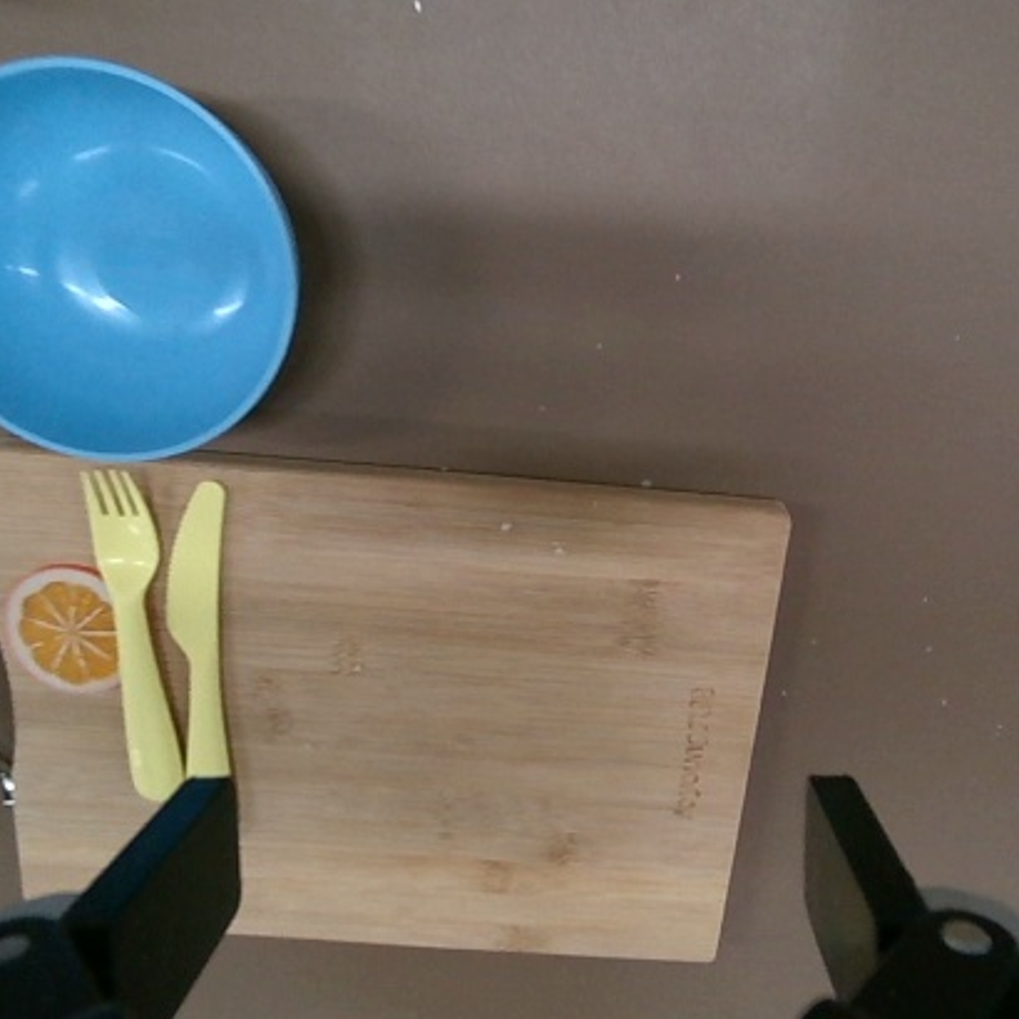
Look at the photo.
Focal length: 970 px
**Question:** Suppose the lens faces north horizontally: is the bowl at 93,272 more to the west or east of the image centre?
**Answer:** west

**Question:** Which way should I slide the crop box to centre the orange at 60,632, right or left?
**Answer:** left

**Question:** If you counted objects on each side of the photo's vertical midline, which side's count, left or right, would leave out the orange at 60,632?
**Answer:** right

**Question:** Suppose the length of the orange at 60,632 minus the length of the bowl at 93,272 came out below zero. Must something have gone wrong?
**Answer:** no

